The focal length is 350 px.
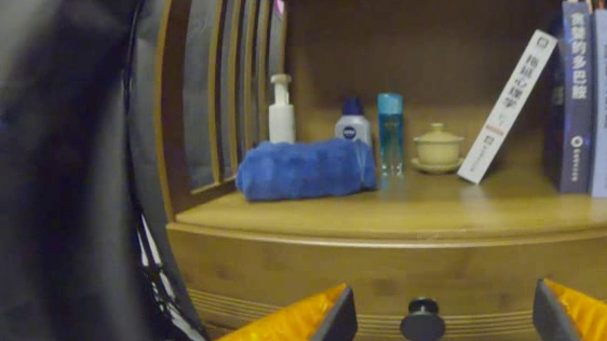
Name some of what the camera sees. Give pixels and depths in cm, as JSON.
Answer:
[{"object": "table", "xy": [442, 205], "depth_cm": 35.5}, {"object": "blue towel", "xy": [307, 168], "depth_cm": 41.9}, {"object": "drawer", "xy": [426, 277], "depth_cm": 28.4}]

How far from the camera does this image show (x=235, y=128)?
1.643 ft

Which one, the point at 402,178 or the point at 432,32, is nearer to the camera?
the point at 402,178

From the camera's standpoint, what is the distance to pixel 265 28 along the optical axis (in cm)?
55.7

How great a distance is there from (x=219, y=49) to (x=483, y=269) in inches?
16.92

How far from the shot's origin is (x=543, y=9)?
479 mm

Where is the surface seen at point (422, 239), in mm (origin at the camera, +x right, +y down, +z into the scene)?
(100, 69, 289)

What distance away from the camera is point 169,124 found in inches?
14.50

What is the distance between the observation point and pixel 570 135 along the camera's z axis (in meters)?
0.314

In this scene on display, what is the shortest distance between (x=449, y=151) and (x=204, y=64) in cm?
56.4

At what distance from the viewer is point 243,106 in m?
0.540

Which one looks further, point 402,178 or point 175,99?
point 402,178

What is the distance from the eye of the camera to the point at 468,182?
442mm

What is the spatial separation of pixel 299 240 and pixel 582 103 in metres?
0.350

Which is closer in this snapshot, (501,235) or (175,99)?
(501,235)

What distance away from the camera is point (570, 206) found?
0.285m

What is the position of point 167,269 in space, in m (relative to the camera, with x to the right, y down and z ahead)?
(-0.357, 0.265, 0.799)

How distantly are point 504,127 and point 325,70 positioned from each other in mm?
365
